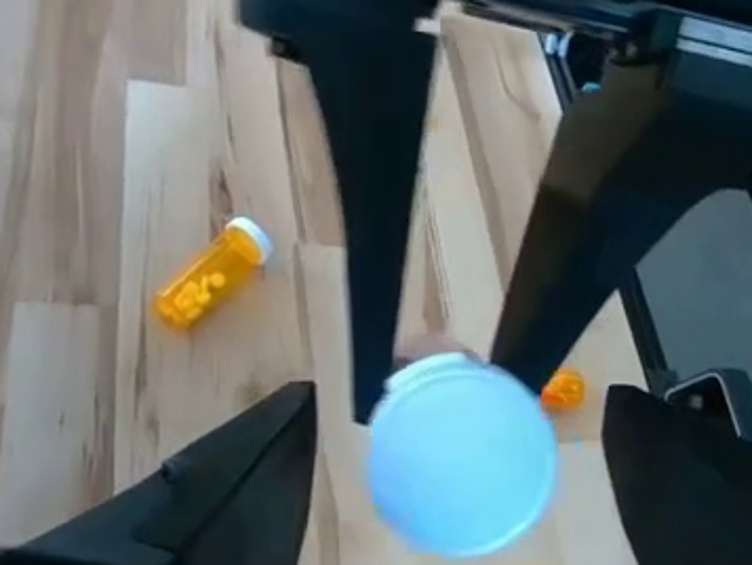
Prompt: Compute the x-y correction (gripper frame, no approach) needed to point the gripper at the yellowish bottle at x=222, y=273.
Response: Left 10.6 centimeters / down 5.0 centimeters

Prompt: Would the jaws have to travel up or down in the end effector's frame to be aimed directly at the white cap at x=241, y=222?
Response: Down

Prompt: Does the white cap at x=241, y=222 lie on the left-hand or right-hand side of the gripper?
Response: Left

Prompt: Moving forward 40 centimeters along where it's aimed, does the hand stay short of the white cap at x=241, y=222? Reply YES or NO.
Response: NO

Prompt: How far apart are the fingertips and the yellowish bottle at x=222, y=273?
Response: About 26.0 centimeters

